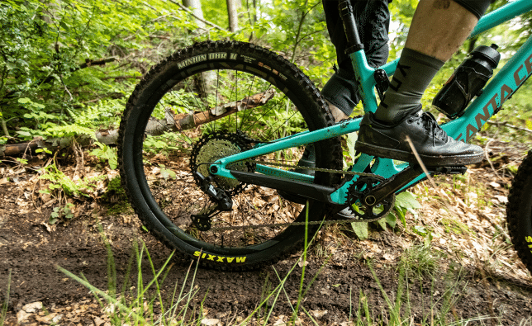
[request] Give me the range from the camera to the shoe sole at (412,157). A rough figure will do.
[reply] 34 inches
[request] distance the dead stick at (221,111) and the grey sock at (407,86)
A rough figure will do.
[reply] 31 inches
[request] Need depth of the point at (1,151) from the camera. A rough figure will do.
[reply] 58 inches
